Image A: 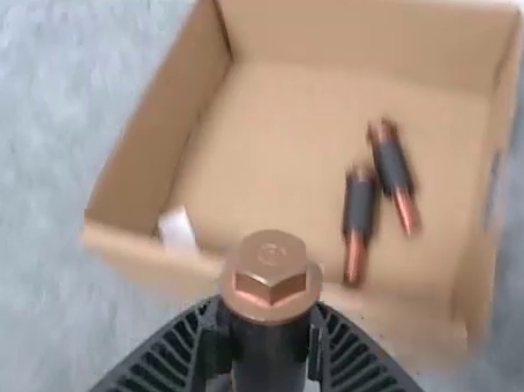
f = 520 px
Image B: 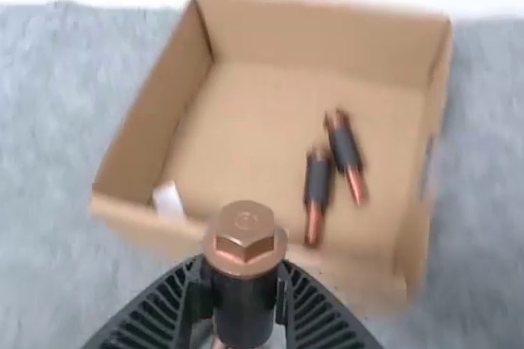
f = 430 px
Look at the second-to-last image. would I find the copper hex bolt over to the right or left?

right

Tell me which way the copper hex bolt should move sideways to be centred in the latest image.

left

